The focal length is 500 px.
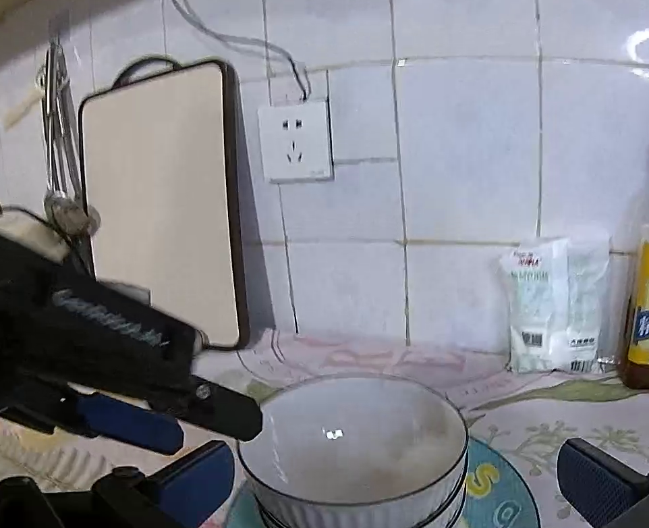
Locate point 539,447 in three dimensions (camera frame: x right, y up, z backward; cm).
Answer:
(18.7, -15.9, -39.2)

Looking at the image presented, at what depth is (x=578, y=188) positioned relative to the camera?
0.476 meters

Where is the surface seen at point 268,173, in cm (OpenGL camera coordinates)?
(-6.9, 11.0, -60.1)

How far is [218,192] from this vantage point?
0.600 metres

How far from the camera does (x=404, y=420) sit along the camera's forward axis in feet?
0.900

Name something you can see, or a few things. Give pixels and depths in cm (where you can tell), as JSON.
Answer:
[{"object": "stacked bowls", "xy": [358, 470]}, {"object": "teal plate", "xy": [504, 527], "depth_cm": 27.3}]

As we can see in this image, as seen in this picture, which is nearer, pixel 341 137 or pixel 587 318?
pixel 587 318

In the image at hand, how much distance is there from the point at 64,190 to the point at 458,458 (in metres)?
0.715

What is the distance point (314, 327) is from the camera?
2.141ft

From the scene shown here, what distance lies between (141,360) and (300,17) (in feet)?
1.646

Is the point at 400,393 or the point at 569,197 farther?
the point at 569,197

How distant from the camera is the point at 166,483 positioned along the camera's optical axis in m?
0.099

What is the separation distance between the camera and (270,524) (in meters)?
0.232

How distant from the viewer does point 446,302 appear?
0.573m

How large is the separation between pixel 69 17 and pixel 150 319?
0.749 m

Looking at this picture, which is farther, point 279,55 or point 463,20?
point 279,55

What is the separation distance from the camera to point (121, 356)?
133 millimetres

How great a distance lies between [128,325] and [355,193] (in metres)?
0.461
